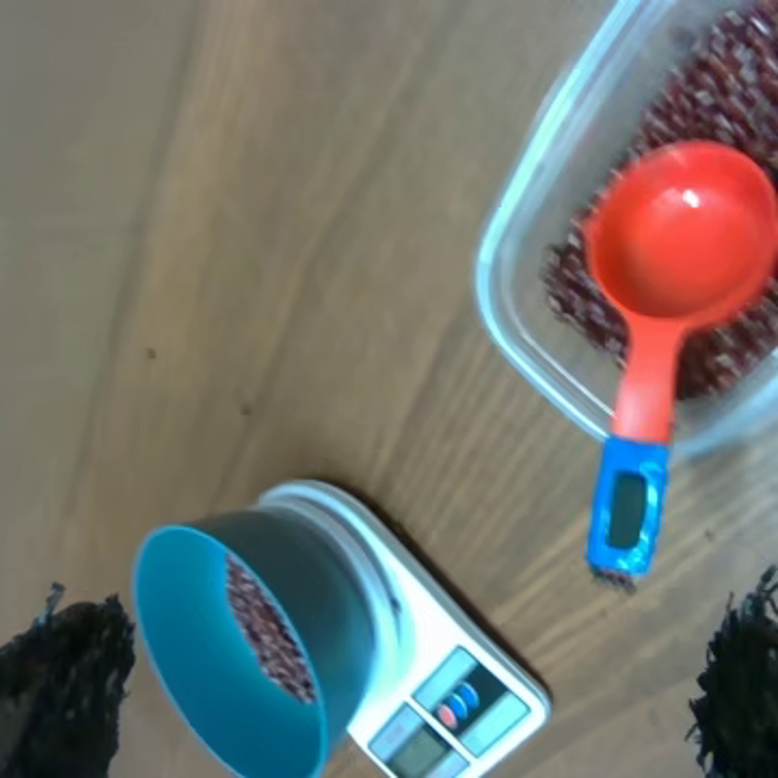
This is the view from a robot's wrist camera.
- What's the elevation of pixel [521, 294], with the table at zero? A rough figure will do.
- 6 centimeters
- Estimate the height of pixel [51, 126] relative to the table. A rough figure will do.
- 7 centimeters
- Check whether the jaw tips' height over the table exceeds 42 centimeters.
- no
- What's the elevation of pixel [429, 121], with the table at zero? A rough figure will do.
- 0 centimeters
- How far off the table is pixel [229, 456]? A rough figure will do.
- 0 centimeters
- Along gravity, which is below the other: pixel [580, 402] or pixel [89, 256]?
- pixel [89, 256]
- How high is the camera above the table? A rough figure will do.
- 31 centimeters
